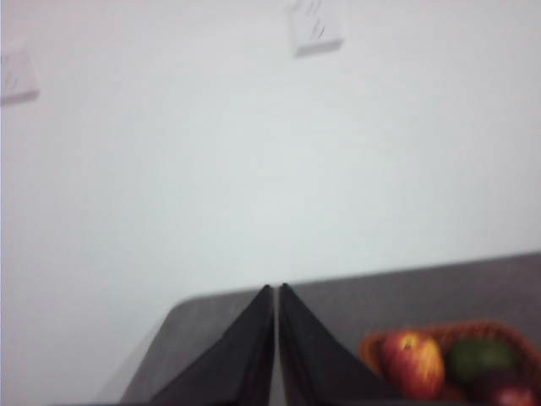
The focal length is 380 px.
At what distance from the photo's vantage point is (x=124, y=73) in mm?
697

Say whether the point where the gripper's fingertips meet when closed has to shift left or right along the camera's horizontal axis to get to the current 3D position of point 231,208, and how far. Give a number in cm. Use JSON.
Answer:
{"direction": "left", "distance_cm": 9.2}

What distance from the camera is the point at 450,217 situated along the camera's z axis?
770 millimetres

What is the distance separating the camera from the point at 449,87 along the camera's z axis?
709 mm

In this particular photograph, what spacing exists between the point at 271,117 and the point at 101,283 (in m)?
0.489

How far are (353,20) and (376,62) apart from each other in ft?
0.269

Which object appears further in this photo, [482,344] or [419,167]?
[419,167]

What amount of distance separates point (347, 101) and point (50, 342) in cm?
80.1

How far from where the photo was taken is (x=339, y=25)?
0.681 meters

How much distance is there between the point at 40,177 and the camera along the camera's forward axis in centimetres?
74.3

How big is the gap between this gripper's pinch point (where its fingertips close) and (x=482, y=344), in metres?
0.432

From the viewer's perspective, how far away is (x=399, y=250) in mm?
787

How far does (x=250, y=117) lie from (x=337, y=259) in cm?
33.4

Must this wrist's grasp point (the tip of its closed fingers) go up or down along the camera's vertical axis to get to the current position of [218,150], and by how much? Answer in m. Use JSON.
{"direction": "up", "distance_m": 0.130}

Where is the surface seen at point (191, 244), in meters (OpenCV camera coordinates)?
(-0.174, 0.082, 0.780)

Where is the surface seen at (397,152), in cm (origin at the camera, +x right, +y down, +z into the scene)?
(23.1, -9.8, 73.7)

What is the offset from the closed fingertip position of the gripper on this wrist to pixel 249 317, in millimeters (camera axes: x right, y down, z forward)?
(-8, 0, -24)

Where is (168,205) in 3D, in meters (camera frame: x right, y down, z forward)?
(-0.214, 0.003, 0.758)

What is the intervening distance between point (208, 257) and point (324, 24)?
0.494 m

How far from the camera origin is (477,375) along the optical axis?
1.410 feet

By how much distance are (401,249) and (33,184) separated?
74.0 cm

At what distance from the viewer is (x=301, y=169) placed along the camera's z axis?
0.743 meters

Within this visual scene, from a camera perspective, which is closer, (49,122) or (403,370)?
(403,370)

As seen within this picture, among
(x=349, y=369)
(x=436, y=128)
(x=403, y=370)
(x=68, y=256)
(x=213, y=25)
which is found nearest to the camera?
(x=349, y=369)

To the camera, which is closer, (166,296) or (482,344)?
(482,344)

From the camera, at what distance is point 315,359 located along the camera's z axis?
7.9 centimetres

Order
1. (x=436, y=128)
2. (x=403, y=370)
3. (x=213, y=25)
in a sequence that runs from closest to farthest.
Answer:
(x=403, y=370)
(x=213, y=25)
(x=436, y=128)
